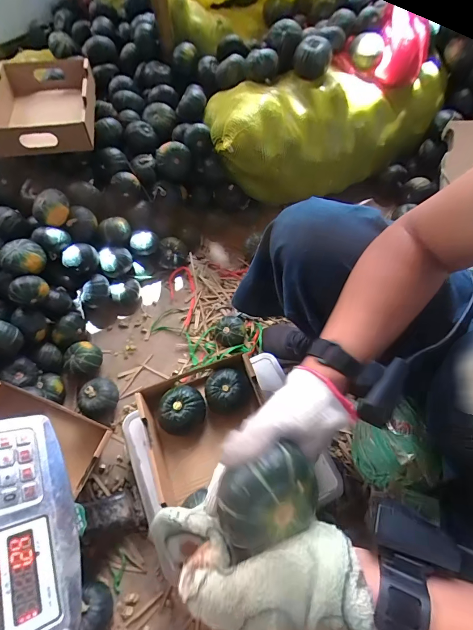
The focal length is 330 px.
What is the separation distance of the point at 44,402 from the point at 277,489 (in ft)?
1.724

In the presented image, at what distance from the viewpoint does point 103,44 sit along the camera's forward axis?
2.997ft

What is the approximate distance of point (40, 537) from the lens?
0.370 metres

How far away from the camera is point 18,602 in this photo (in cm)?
33.2

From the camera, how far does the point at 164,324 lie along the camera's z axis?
0.848 m

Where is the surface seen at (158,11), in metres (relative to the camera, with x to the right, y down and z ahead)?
(-0.202, -0.780, 0.856)

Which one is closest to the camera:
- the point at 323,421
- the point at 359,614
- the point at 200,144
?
the point at 359,614

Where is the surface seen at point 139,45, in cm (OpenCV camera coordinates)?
(-26.9, -74.5, 91.8)

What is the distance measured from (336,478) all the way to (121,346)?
556 millimetres

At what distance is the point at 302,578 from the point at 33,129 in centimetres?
88.8

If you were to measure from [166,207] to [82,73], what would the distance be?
0.370 m

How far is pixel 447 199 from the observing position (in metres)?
0.323

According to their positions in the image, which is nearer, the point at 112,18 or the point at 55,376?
the point at 55,376

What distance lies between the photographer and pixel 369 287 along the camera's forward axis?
1.117 ft

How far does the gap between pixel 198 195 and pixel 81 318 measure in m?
0.442

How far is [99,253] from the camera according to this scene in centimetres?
80.7

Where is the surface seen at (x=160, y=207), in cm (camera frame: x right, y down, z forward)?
(-19.8, -27.7, 86.2)

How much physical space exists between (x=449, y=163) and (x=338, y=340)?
769 mm

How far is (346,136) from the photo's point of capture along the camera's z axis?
91.8 centimetres

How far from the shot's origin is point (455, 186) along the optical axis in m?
0.318

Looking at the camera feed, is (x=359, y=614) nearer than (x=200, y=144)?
Yes

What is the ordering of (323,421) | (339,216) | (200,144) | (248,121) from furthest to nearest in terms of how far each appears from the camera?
(200,144) > (248,121) > (339,216) > (323,421)

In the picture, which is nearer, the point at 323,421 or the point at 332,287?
the point at 323,421
